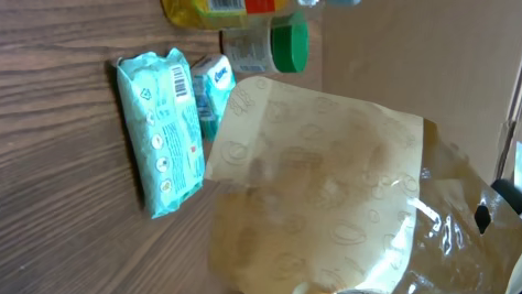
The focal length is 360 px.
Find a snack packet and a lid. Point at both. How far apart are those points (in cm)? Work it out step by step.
Snack packet: at (158, 95), depth ≈ 27.8 cm
Lid: at (290, 34), depth ≈ 37.1 cm
Difference in the image plane ≈ 13.5 cm
Depth difference = 37.1 - 27.8 = 9.3 cm
Total distance = √(difference in the image plane² + depth difference²) = √(13.5² + 9.3²) = 16.4 cm
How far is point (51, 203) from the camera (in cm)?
22.3
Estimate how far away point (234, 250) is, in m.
0.08
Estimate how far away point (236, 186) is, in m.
0.08
